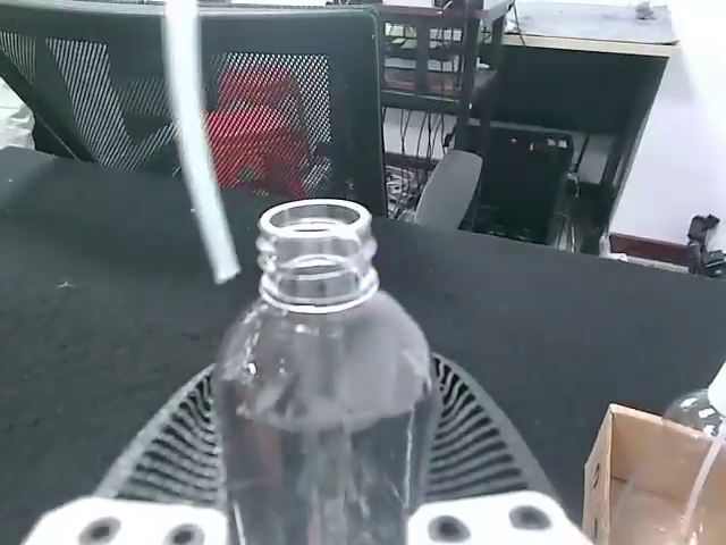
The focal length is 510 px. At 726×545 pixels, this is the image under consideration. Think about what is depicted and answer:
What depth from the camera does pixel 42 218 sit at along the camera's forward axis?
0.523 m

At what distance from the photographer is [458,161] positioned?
80.1 centimetres

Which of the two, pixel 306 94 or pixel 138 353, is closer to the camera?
pixel 138 353

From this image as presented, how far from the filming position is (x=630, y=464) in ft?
0.909

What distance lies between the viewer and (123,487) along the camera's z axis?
0.099 metres

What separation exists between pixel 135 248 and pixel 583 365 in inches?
15.24

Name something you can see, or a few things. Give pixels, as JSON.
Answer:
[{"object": "open clear bottle", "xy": [319, 397]}]

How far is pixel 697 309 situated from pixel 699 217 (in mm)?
1326

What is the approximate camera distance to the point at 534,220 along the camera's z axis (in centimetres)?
162.9

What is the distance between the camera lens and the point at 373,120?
54.8cm

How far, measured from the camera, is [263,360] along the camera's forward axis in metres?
0.118

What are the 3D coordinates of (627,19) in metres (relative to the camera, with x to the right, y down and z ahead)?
(0.761, -0.694, 1.453)

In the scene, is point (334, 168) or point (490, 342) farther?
point (334, 168)

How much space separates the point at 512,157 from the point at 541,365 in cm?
129.9

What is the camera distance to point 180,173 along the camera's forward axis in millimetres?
594

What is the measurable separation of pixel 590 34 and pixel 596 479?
4.541ft

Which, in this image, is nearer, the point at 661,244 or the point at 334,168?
the point at 334,168

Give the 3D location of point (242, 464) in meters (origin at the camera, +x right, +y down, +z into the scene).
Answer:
(-0.027, 0.046, 0.118)
